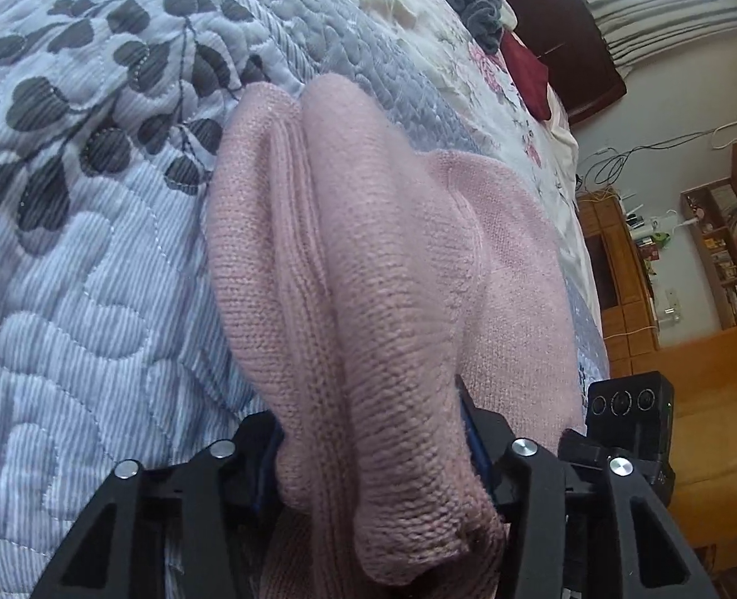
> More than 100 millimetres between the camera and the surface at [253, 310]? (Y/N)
N
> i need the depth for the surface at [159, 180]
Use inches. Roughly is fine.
4 inches
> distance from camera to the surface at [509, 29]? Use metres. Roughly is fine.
0.89 metres
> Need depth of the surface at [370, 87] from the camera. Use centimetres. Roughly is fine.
21 centimetres
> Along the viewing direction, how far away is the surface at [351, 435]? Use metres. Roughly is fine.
0.07 metres
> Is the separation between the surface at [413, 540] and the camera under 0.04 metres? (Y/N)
N
